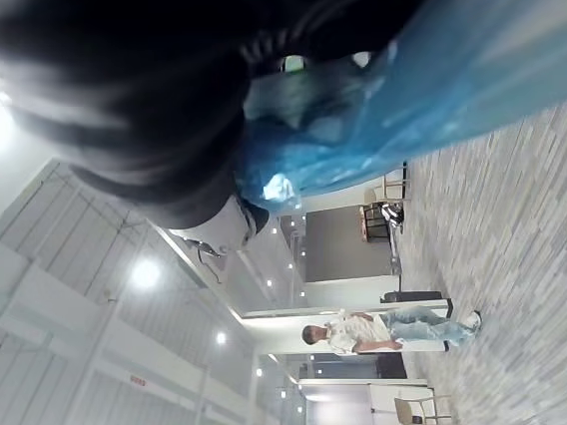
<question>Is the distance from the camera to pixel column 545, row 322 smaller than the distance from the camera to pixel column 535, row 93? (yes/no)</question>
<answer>no</answer>
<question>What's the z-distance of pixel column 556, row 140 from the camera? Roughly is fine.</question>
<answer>1.3 metres</answer>
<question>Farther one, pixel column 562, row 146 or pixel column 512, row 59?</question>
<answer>pixel column 562, row 146</answer>
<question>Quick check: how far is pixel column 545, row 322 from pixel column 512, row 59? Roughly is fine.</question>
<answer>1.9 metres</answer>
